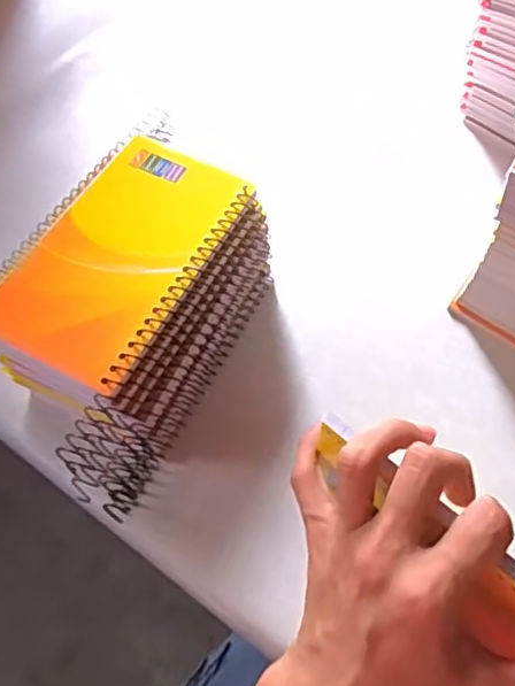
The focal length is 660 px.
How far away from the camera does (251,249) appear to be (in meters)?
0.37

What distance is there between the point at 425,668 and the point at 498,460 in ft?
0.43

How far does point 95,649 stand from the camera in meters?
1.14

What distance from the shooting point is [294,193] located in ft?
1.61

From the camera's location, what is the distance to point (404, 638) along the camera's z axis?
278 mm

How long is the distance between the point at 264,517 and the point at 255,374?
77mm

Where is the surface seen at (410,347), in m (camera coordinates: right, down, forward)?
(0.096, 0.002, 0.408)

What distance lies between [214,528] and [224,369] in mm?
83

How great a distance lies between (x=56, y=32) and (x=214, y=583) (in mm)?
448

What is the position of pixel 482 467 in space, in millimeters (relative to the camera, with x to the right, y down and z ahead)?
(126, 67, 376)

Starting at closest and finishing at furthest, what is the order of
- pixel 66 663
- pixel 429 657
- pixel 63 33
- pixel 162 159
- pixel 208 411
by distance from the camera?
pixel 429 657, pixel 162 159, pixel 208 411, pixel 63 33, pixel 66 663

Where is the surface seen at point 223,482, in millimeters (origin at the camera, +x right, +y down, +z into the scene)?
(-16, 71, 386)

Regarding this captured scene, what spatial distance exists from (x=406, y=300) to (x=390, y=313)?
0.052ft

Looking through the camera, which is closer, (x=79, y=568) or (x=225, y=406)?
(x=225, y=406)

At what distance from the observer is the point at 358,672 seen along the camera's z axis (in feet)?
0.95

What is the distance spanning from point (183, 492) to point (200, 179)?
6.56 inches

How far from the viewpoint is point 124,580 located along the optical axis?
1.16 metres

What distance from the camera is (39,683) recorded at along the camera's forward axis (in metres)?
1.14

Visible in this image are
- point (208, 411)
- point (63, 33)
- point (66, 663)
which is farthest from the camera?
point (66, 663)

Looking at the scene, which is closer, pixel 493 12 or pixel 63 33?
pixel 493 12

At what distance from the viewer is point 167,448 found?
15.10 inches

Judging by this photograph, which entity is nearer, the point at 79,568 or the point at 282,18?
the point at 282,18

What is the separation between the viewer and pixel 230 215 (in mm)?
343
